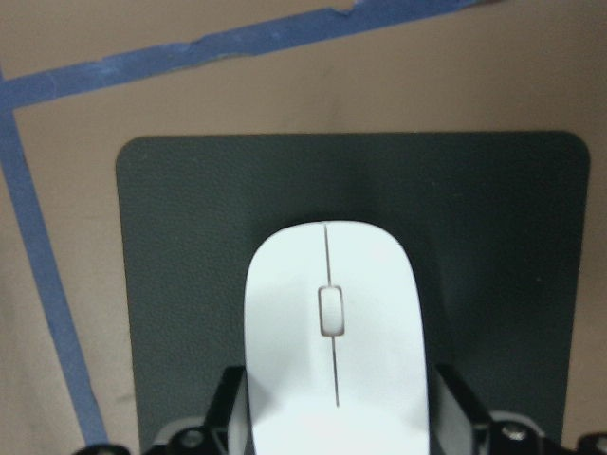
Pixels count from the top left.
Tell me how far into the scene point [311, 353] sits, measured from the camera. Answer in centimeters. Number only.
14
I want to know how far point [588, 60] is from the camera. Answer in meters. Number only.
0.14
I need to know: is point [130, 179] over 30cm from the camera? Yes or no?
no
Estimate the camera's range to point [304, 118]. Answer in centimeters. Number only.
15
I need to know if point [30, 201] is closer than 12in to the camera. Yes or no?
yes
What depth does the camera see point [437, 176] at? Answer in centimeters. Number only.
15
